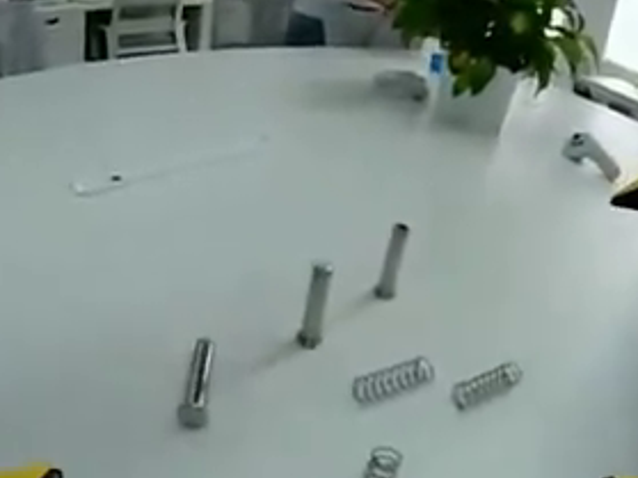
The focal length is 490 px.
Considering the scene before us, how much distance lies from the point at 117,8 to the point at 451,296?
9.649ft

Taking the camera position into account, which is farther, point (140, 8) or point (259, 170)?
point (140, 8)

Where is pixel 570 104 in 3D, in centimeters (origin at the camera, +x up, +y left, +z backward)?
(47.4, -85.9, -145.7)

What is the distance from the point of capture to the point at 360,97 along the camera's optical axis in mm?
911

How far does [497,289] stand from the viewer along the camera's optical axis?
39.2cm

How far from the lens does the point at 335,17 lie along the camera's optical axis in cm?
148.6

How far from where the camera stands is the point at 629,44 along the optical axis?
4.288 m

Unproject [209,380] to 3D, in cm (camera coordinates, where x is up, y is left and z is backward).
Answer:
(-7.9, 6.3, -25.9)

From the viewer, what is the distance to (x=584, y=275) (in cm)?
43.6

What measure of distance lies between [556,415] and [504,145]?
62.0cm

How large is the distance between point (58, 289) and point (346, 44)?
1437 millimetres

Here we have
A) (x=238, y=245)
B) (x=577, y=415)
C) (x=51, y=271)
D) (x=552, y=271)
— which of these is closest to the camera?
(x=577, y=415)

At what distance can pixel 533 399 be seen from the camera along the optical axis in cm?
28.2

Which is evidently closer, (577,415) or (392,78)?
(577,415)

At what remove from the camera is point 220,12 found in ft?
8.777

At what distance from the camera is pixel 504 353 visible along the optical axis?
31.9 centimetres

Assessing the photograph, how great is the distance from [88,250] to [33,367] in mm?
128

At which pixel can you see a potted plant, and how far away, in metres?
[490, 33], 0.730 metres
